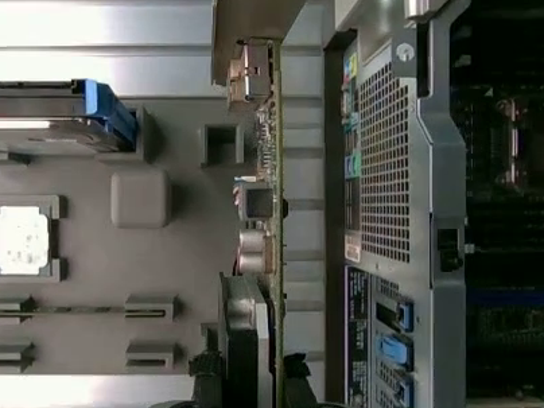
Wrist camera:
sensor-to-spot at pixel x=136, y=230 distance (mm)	397
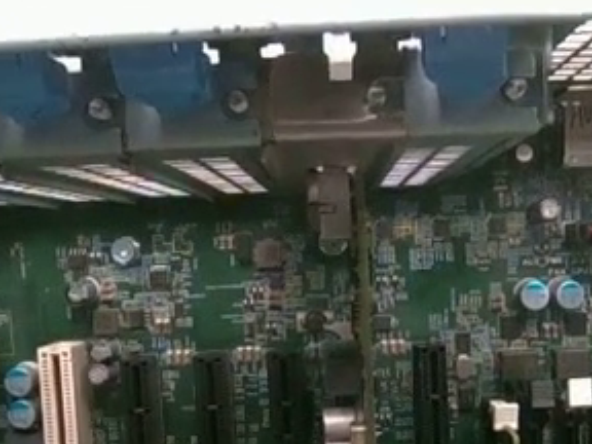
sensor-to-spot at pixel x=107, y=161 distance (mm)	133
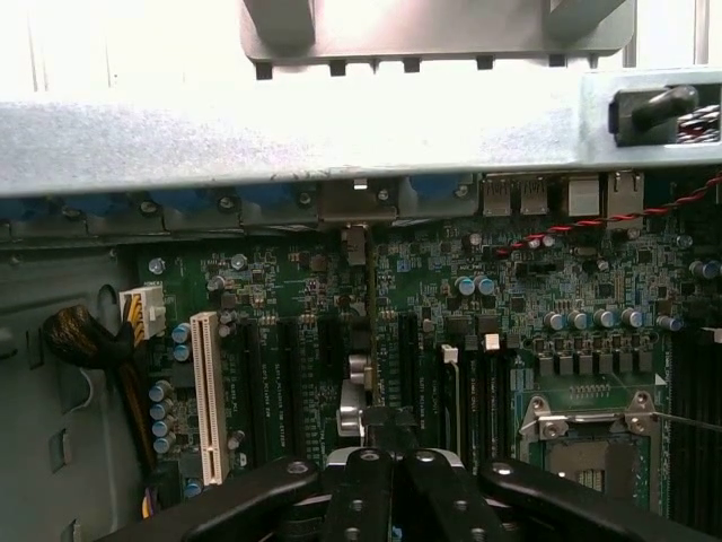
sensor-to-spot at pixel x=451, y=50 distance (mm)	233
